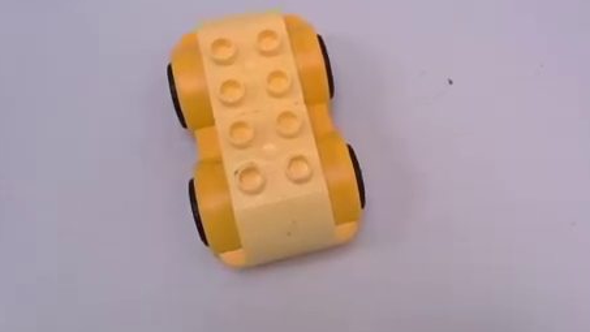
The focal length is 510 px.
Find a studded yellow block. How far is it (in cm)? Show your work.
Location: (278, 182)
Endpoints: (238, 17), (291, 255)
Apparent size = √((291 − 238)² + (255 − 17)²) = 244 px
Actual size ≈ 8.6 cm
Depth = focal length × actual size ÷ apparent size = 510 × 8.6 ÷ 244 = 18.0 cm
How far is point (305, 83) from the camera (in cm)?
18.4
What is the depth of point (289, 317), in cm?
19.2
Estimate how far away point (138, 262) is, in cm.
19.4
